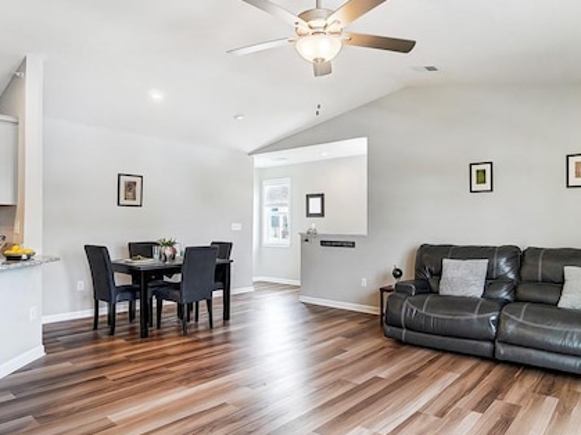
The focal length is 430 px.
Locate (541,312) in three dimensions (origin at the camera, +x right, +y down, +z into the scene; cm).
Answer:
(211, 80, 344)

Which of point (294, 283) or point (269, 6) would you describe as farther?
point (294, 283)

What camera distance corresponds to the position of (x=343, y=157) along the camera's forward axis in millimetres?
7992

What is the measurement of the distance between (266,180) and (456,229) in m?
5.17

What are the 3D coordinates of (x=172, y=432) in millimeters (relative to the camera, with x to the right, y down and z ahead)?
(-675, 1251, 2534)

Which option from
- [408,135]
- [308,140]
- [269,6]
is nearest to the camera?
[269,6]

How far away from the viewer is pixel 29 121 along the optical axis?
4111 millimetres

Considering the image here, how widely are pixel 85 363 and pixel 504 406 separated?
132 inches

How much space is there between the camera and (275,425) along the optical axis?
102 inches

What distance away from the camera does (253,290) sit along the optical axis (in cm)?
768

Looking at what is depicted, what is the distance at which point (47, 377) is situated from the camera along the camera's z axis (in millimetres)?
3517

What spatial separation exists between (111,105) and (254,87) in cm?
166

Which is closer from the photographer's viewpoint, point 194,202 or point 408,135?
point 408,135

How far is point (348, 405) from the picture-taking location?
2855mm

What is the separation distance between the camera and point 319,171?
8421 millimetres

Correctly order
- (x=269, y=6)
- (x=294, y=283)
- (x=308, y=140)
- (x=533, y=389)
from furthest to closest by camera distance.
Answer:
(x=294, y=283)
(x=308, y=140)
(x=533, y=389)
(x=269, y=6)

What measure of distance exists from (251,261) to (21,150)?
408 cm

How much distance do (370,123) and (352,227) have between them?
8.47 ft

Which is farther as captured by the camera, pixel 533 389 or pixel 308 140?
pixel 308 140

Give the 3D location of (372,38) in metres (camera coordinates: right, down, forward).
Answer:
(0.50, -1.09, 2.63)

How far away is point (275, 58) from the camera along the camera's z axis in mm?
4347

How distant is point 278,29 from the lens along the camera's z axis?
373 centimetres

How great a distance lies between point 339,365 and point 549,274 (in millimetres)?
2234
